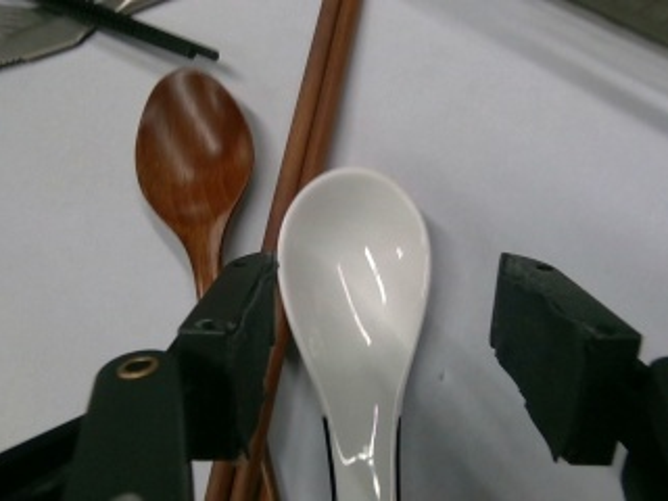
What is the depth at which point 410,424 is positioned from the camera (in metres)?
0.116

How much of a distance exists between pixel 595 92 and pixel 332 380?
134mm

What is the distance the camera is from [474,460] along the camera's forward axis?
110 millimetres

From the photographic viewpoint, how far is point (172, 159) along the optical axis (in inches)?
6.00

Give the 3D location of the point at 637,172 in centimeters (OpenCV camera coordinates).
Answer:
(9.5, -2.5, 14.0)

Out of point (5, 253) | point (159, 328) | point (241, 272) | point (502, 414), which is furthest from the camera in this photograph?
point (5, 253)

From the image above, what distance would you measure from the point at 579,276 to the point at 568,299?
5.9 centimetres

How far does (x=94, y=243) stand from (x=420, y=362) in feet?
0.387

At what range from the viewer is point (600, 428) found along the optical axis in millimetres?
69

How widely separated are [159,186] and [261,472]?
9.4 centimetres

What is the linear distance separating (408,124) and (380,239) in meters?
0.056

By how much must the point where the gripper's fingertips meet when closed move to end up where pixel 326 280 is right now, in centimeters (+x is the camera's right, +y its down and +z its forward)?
(-1.2, 0.2, 1.2)

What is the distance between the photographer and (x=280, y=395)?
0.410 ft

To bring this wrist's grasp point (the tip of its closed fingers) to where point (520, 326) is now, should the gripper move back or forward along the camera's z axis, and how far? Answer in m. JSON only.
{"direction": "back", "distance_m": 0.027}

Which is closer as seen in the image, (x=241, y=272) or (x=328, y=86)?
(x=241, y=272)

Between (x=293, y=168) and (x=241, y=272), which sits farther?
(x=293, y=168)

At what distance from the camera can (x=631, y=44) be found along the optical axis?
6.51 inches

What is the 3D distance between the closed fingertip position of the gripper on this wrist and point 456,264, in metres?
0.035

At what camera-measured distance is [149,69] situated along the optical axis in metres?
0.201

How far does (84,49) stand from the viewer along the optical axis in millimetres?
216

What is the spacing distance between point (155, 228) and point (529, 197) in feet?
0.410

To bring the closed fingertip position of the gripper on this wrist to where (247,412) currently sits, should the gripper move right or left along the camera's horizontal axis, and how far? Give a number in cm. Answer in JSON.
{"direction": "left", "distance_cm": 2.4}

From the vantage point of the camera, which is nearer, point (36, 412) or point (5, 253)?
point (36, 412)

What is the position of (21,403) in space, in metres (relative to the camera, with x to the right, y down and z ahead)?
(-0.093, 0.046, 0.135)

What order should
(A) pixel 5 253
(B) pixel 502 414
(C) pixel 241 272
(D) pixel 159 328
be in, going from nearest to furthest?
(C) pixel 241 272
(B) pixel 502 414
(D) pixel 159 328
(A) pixel 5 253

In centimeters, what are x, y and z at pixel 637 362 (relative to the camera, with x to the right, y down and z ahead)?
(4.7, 1.7, 6.9)

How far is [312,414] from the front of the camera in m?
0.121
